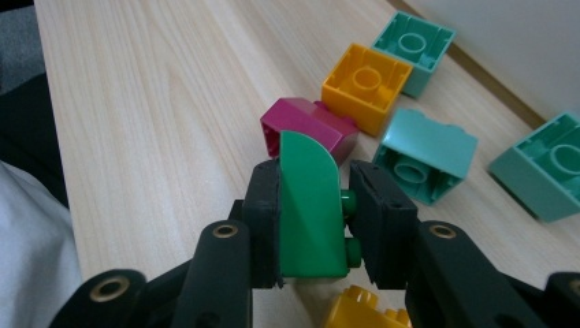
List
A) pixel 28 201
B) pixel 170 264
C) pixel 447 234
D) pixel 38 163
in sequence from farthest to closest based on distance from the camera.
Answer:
pixel 38 163, pixel 28 201, pixel 170 264, pixel 447 234

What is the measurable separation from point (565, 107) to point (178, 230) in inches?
6.86

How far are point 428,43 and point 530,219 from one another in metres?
0.10

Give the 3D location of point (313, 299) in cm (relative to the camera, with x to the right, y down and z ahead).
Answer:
(1.0, 5.3, 11.6)

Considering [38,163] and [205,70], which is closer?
[205,70]

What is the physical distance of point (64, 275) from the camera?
0.18 meters

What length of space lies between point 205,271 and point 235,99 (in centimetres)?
12.1

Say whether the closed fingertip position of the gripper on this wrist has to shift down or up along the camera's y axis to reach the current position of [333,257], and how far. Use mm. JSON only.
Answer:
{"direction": "down", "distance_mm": 19}

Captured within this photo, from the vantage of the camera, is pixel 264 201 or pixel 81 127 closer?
pixel 264 201

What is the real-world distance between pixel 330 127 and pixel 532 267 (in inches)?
4.00

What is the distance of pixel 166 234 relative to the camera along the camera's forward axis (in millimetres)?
131

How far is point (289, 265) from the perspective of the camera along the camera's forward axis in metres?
0.08

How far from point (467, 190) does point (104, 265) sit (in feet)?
0.53

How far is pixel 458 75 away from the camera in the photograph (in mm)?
161

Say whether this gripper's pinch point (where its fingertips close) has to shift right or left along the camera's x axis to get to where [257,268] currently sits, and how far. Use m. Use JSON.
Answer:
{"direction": "left", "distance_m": 0.017}

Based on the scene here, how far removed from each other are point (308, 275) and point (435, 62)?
115 millimetres

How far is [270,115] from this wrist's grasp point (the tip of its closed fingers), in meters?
0.03

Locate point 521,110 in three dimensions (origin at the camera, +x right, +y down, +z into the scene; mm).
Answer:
(118, -27, 149)

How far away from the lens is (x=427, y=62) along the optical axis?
156 mm

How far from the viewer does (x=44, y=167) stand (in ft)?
0.77

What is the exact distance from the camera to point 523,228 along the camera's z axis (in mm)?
124

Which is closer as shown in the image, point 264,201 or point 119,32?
point 264,201

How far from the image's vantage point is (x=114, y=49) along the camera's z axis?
184 mm

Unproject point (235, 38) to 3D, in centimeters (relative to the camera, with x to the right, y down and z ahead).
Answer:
(-3.3, -7.7, 18.3)

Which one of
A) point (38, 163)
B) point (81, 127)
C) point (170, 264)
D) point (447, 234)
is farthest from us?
point (38, 163)

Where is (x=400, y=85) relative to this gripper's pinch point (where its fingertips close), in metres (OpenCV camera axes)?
(0.040, -0.041, 0.019)

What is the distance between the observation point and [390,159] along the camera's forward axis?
0.13 metres
